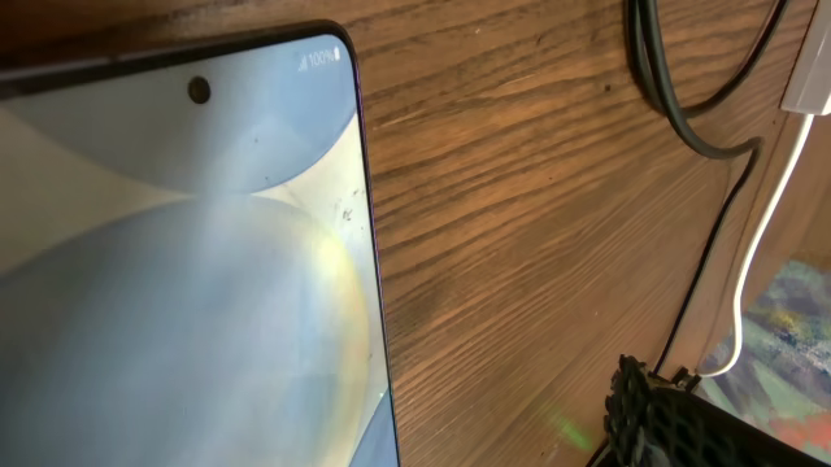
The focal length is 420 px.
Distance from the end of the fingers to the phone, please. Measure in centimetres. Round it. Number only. 5
